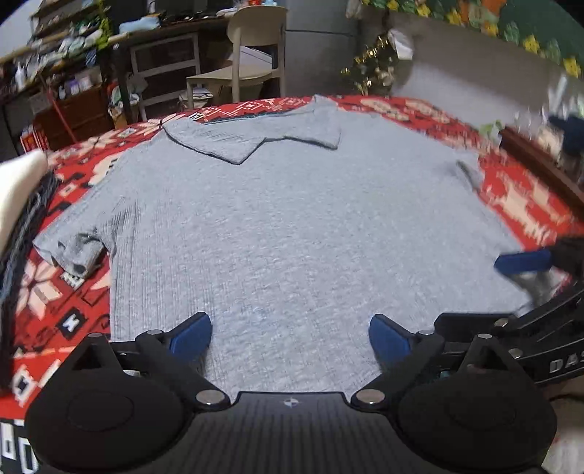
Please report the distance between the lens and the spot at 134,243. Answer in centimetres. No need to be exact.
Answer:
20 cm
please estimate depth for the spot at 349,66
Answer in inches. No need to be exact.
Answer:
58 in
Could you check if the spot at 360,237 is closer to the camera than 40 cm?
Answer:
yes
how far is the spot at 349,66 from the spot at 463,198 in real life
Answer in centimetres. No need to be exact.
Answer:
172 cm
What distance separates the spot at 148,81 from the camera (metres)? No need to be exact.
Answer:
1.34 m
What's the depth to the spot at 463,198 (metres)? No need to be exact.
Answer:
0.26 m
